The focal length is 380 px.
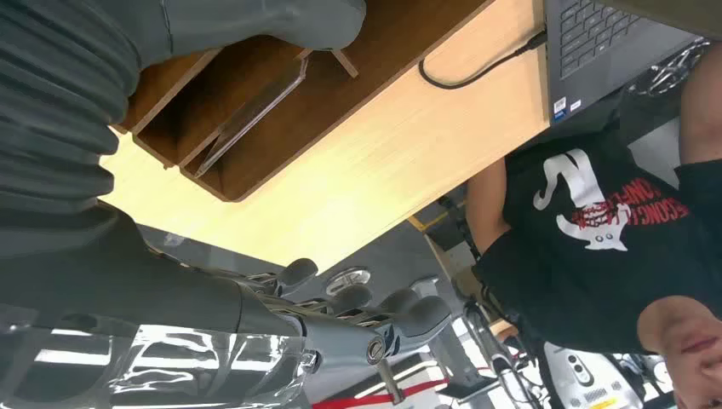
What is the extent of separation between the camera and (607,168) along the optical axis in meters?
0.843

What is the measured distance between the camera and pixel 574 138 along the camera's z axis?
892 mm

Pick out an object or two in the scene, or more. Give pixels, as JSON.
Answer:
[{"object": "card", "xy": [251, 114]}]

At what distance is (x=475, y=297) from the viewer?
2452 mm

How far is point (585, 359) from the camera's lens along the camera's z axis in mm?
1819
